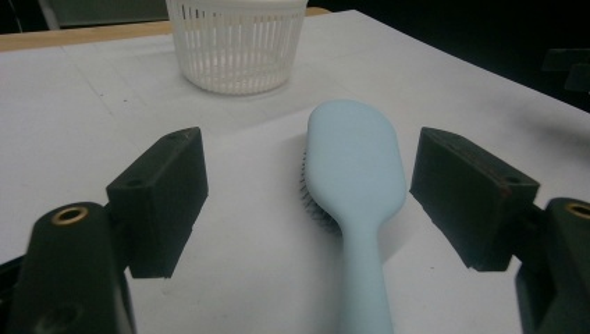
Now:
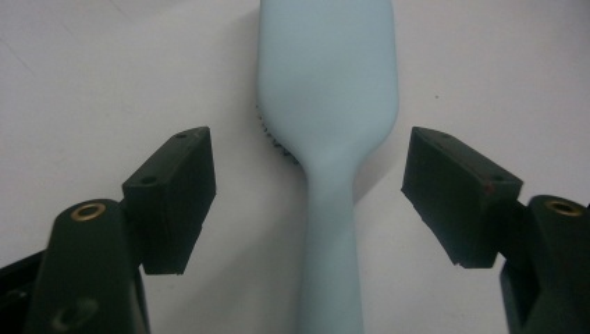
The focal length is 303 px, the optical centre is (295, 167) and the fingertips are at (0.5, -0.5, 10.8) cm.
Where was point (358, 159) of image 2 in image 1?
[380, 219]
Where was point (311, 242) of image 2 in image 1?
[347, 275]
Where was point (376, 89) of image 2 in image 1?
[389, 175]
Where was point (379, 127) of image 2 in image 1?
[393, 200]
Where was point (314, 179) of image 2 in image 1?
[347, 229]
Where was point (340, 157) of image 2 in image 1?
[367, 215]
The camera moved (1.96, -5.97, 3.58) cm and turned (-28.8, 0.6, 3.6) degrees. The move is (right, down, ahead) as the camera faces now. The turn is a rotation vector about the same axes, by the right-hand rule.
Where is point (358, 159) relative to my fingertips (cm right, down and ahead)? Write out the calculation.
Match in image 1: (380, 219)
Lens distortion: small
With the camera's turn undone = (380, 219) rotated by (28.8, -0.6, -3.6) degrees = (379, 57)
Parallax in y = 57 - 159 = -102 px
Pixels from centre = 57 - 167 = -110 px
Depth = (focal length × move down - pixels from centre × move ahead) / parallax = (303 × (-5.97) - (-110) × 3.58) / (-102) = (-1808.91 - (-393.8)) / (-102) = -1415.11 / (-102) = 13.9 cm
Right of the camera = (x - centre x) × depth / focal length = (358 - 295) × 13.9 / 303 = 2.9 cm
Down from the camera = (y - centre y) × depth / focal length = (159 - 167) × 13.9 / 303 = -0.4 cm
From the fingertips = (right, down, depth) - fingertips = (2.9, -0.4, 13.9) - (0.5, -0.5, 10.8) = (2.4, 0.1, 3.1) cm
Is that point where the fingertips would close? no
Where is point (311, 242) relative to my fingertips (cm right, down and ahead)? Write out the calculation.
Match in image 1: (347, 275)
Lens distortion: small
With the camera's turn undone = (347, 275) rotated by (28.8, -0.6, -3.6) degrees = (343, 115)
Parallax in y = 115 - 242 = -127 px
Pixels from centre = 115 - 167 = -52 px
Depth = (focal length × move down - pixels from centre × move ahead) / parallax = (303 × (-5.97) - (-52) × 3.58) / (-127) = (-1808.91 - (-186.16)) / (-127) = -1622.75 / (-127) = 12.8 cm
Right of the camera = (x - centre x) × depth / focal length = (311 - 295) × 12.8 / 303 = 0.7 cm
Down from the camera = (y - centre y) × depth / focal length = (242 - 167) × 12.8 / 303 = 3.2 cm
From the fingertips = (right, down, depth) - fingertips = (0.7, 3.2, 12.8) - (0.5, -0.5, 10.8) = (0.2, 3.7, 2.0) cm
Is that point where the fingertips would close? no
